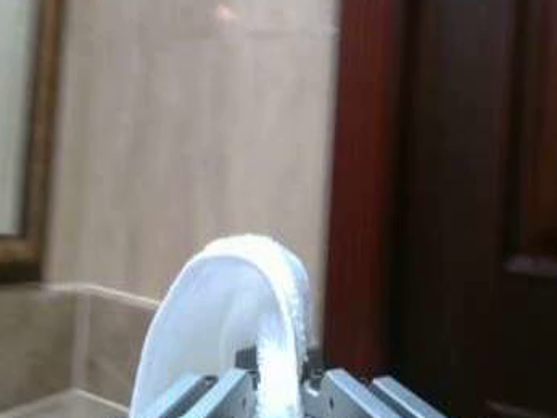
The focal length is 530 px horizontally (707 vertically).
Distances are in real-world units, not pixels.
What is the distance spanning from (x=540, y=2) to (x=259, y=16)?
0.362 metres

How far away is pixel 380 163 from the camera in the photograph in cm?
63.1

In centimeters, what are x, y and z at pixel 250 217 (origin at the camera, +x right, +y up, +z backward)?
(-4.0, -0.8, -72.5)

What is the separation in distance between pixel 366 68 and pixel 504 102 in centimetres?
18.7

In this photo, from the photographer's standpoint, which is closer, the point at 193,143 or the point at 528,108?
the point at 528,108

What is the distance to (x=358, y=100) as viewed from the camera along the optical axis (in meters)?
0.645

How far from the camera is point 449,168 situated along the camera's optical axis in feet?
2.312

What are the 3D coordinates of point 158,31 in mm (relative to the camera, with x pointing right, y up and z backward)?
(-192, 213, -820)

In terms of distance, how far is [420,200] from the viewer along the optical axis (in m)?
0.718

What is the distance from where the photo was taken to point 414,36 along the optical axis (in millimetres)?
706

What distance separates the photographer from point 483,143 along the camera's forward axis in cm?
68.8

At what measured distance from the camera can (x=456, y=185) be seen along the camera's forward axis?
70.1 centimetres

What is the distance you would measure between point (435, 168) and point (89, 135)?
0.508 metres

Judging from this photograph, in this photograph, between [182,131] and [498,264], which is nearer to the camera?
[498,264]

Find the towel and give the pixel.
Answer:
[221, 315]

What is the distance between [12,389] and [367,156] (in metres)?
0.502

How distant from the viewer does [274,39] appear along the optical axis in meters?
0.729

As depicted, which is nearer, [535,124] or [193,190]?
[535,124]
